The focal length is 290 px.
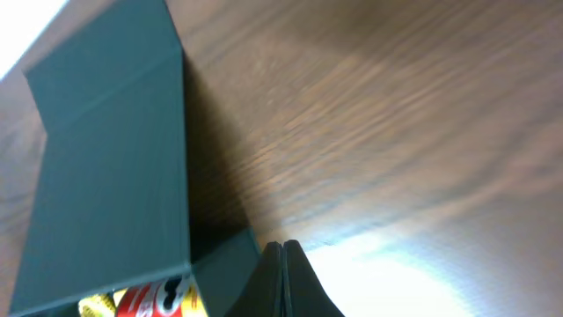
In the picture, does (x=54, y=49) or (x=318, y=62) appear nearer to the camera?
(x=318, y=62)

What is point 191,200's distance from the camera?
0.264 metres

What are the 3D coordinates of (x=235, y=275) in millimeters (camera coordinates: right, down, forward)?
(-31, 84, 202)

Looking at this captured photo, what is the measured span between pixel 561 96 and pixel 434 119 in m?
0.068

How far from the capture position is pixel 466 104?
0.604 ft

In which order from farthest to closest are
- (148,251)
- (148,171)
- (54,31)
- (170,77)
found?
1. (54,31)
2. (170,77)
3. (148,171)
4. (148,251)

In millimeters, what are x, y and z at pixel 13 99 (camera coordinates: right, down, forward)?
(-315, -68, 336)

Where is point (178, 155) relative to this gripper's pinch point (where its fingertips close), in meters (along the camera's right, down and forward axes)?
(-0.072, -0.036, 0.110)

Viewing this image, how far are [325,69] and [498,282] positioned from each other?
0.616 feet

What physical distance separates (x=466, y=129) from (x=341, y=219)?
0.105 metres

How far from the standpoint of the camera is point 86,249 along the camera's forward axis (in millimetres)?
217

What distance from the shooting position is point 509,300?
0.187m

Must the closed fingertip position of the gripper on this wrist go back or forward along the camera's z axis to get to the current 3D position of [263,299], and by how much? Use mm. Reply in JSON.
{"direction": "back", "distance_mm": 37}

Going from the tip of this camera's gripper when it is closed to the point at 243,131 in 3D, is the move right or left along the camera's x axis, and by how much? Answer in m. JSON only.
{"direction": "left", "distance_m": 0.030}

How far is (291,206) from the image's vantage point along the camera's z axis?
0.762ft

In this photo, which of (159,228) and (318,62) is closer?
(159,228)

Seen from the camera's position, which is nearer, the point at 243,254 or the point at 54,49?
the point at 243,254

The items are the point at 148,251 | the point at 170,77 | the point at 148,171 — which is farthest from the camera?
the point at 170,77

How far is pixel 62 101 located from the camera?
0.307 meters

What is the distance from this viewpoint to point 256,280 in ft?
0.217

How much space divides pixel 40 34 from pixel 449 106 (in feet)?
1.347

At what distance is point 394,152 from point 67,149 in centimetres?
30.4

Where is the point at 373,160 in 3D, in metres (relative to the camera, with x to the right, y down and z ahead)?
(0.069, 0.003, 0.207)

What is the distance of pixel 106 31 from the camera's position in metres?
0.278

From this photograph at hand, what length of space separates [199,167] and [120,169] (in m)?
0.063

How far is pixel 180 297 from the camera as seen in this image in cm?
19.8

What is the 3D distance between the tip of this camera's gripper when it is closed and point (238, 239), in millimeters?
144
